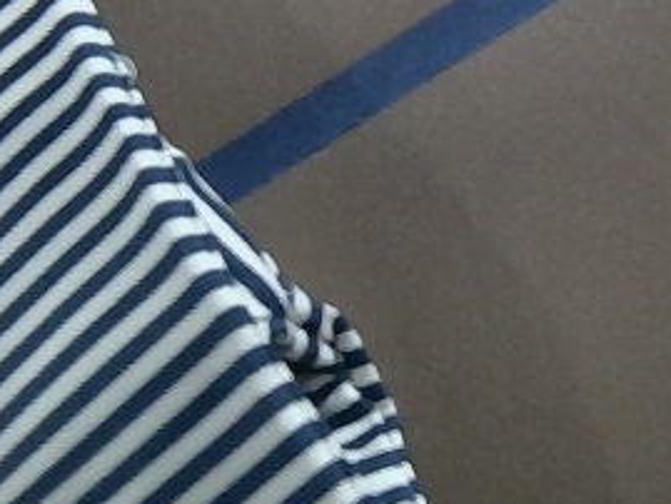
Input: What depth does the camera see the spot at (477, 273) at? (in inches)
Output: About 7.1 in
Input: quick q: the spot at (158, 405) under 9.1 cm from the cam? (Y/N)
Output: N
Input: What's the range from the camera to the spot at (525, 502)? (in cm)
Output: About 17.1 cm
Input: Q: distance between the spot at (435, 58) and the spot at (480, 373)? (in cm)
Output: About 5.2 cm
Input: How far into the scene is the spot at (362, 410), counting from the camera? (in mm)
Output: About 178 mm
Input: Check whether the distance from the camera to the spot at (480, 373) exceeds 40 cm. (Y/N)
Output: N
